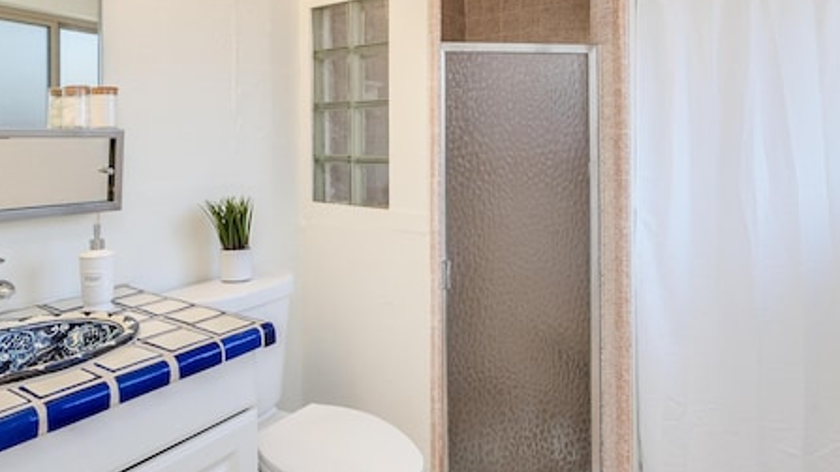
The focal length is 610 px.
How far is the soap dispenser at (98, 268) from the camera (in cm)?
150.9
